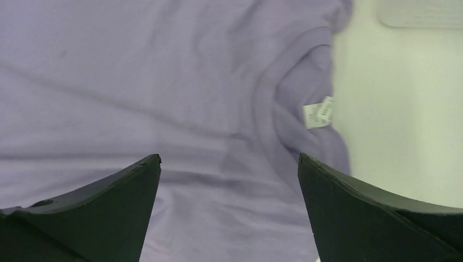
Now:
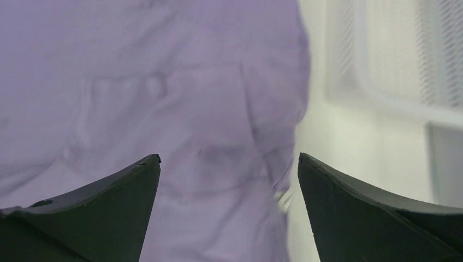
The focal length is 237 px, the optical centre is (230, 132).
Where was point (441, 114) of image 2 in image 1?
out of view
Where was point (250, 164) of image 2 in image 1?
[277, 109]
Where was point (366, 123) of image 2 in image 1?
[439, 46]
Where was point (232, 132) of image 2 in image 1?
[254, 76]
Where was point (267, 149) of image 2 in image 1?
[297, 91]
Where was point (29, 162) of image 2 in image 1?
[68, 121]
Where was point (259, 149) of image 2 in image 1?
[287, 92]
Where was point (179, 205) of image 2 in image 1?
[200, 156]
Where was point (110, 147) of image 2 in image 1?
[132, 102]
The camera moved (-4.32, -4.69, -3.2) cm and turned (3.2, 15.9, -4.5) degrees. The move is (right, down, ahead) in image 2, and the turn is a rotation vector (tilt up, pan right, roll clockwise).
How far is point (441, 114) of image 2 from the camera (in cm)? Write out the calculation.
Same point in image 1: out of view, so can't triangulate
Depth ≈ 22.5 cm
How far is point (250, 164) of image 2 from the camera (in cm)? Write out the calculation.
Same point in image 1: (277, 109)
Lens distortion: small
Corrected for the turn = (277, 109) rotated by (-3.2, -15.9, 4.5) degrees = (212, 124)
Disparity in y = 124 - 164 = -40 px
Pixels from centre = 124 - 132 = -8 px
Depth = (focal length · move down - pixels from centre · move ahead) / disparity = (237 · (-4.69) - (-8) · (-3.2)) / (-40) = (-1111.53 - 25.6) / (-40) = -1137.13 / (-40) = 28.4 cm
